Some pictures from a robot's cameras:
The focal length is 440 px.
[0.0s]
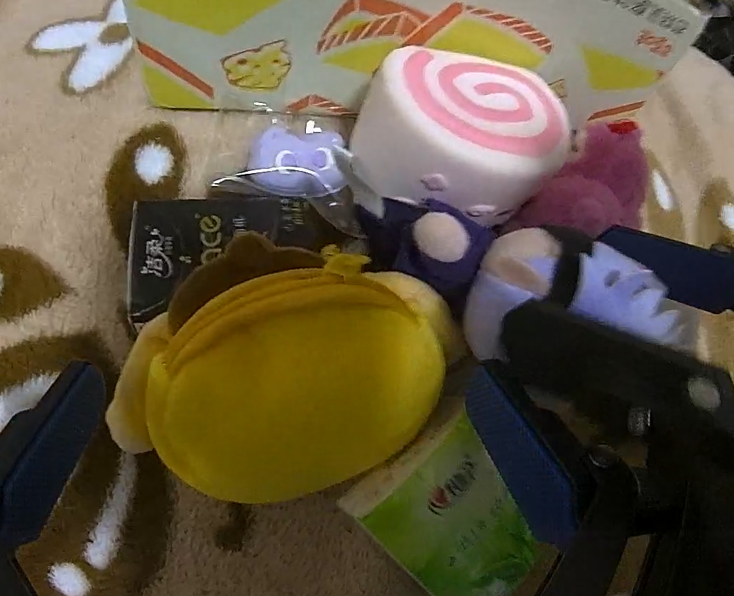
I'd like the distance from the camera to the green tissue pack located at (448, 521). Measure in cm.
Somewhere near 12.1 centimeters.

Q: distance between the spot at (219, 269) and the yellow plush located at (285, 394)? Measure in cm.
I get 3.6 centimeters.

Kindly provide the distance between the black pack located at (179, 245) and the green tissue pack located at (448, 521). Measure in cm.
My estimate is 12.6 centimeters.

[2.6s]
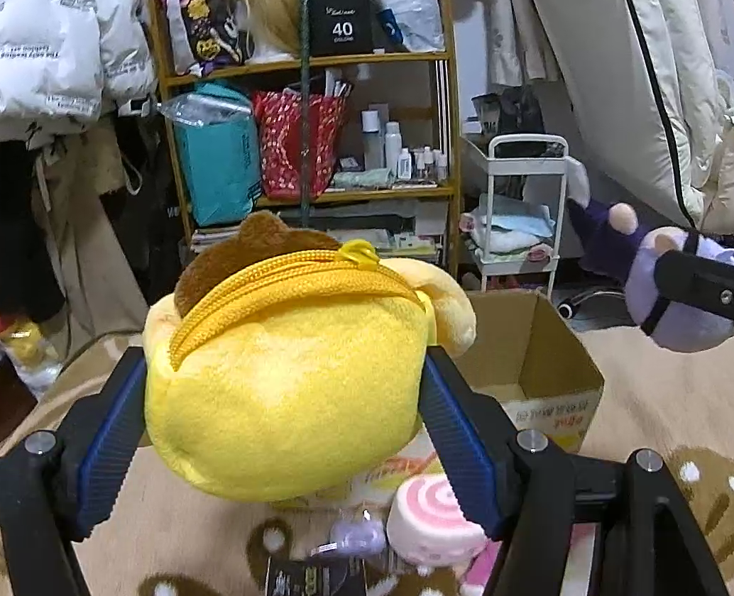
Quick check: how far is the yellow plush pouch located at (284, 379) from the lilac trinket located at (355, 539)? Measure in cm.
About 24.3 centimeters, straight-line.

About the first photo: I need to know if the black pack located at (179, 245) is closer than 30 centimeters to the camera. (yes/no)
yes

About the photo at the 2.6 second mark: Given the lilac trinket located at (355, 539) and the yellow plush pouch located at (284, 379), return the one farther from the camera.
I think the lilac trinket.

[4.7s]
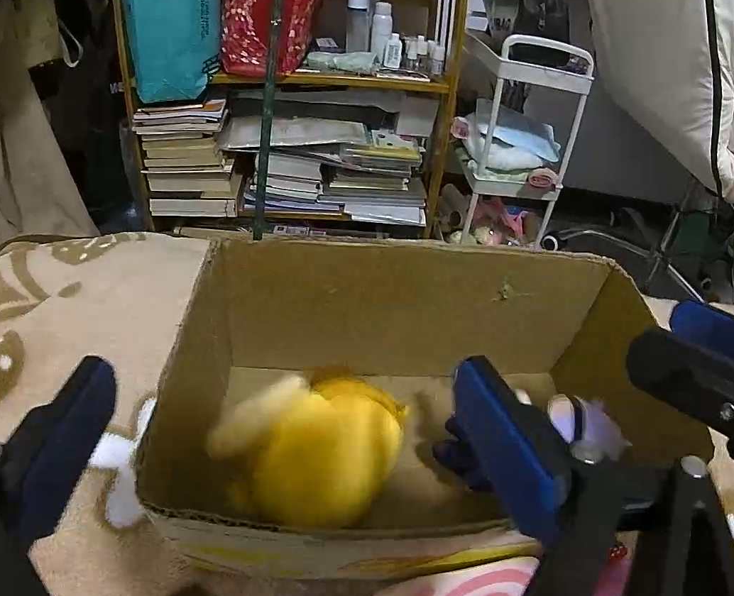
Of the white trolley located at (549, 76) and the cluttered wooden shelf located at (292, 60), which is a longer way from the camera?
It would be the cluttered wooden shelf.

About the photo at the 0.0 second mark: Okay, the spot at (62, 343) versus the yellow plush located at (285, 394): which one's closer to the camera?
the yellow plush located at (285, 394)

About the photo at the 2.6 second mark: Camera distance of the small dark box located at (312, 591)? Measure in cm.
24.0 centimeters from the camera.

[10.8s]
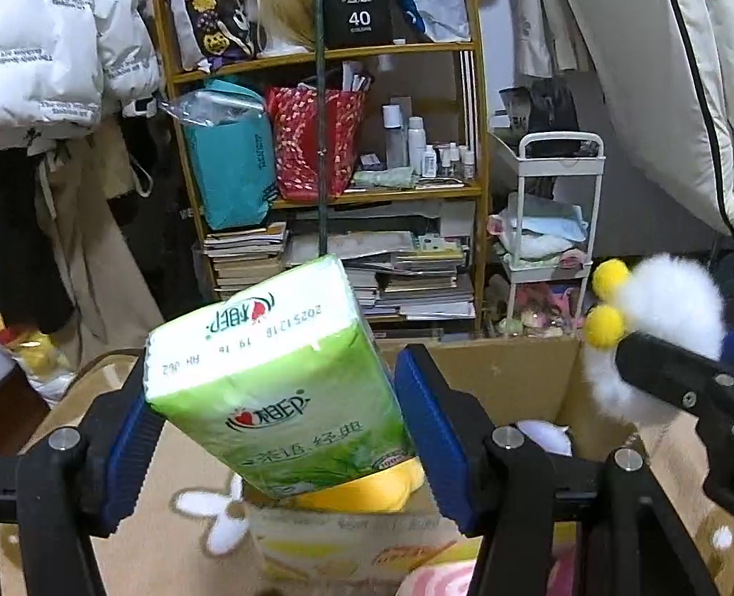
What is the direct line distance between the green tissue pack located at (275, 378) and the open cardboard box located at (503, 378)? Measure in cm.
My estimate is 29.3 centimeters.

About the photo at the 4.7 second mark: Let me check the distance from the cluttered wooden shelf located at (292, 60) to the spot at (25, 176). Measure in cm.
About 63.3 centimeters apart.

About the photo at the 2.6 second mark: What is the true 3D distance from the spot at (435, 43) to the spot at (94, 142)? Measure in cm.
Looks like 85.2 centimeters.

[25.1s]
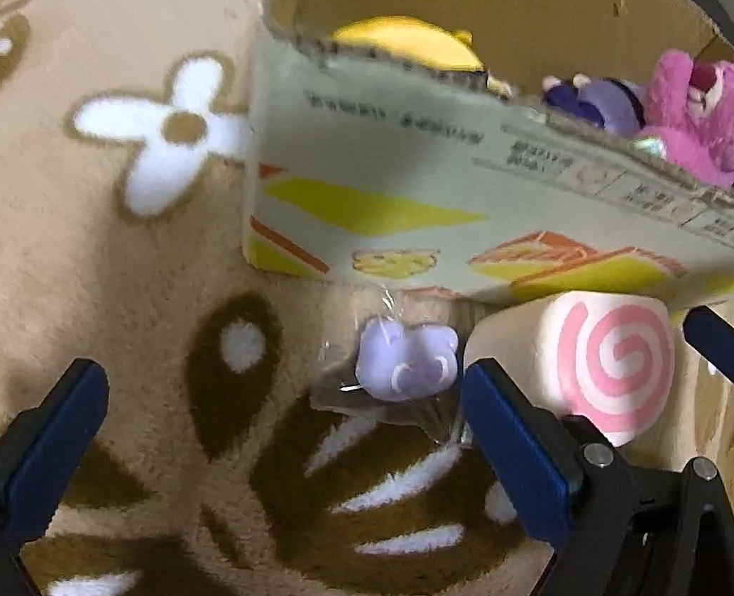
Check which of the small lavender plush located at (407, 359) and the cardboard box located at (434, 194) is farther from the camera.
the small lavender plush

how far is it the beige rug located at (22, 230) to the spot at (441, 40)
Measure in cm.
roughly 19.7 centimeters

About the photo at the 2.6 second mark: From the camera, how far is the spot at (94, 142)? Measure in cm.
Depth: 85.5 centimeters.

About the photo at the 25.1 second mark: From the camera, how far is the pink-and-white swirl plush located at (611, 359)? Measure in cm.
Estimated at 12.8 centimeters.

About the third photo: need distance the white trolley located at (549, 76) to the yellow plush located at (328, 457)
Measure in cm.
They're about 72.6 centimeters apart.

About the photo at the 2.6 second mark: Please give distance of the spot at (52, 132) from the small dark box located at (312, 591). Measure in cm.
About 94.8 centimeters, straight-line.

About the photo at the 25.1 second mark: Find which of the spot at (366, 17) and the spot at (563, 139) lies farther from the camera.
The more distant is the spot at (366, 17).

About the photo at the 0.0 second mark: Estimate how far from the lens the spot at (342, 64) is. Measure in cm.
15.4 centimeters, roughly.

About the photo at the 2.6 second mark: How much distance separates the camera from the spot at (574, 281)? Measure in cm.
It's about 143.7 centimeters away.

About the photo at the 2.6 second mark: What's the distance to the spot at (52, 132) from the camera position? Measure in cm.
I'd estimate 70.1 centimeters.

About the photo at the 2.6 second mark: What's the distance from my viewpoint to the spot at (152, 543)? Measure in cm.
The spot at (152, 543) sits about 27.1 centimeters away.

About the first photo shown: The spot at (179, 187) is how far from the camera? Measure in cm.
16.1 centimeters.

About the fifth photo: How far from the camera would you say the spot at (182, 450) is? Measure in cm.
13.7 centimeters or so.

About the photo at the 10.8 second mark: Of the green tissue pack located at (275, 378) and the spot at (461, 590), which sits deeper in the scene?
The spot at (461, 590), by depth.

